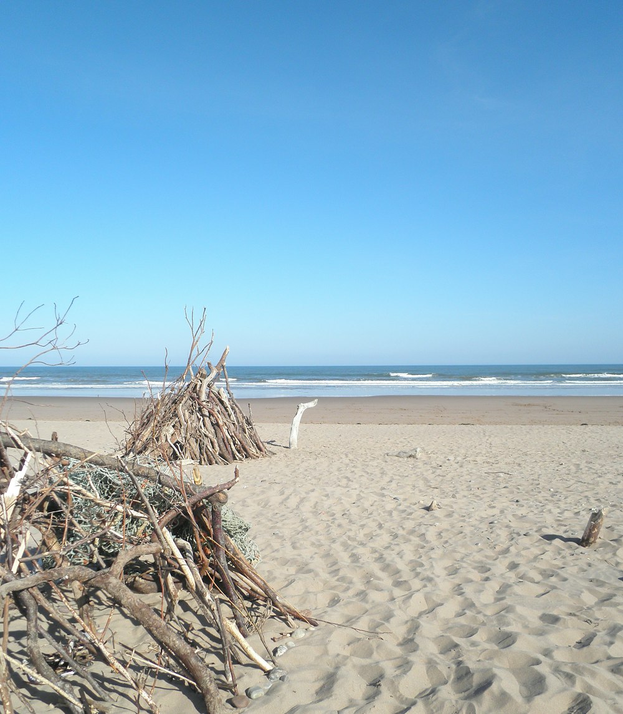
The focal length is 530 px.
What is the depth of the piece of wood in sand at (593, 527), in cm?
412.1
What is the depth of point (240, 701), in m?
2.232
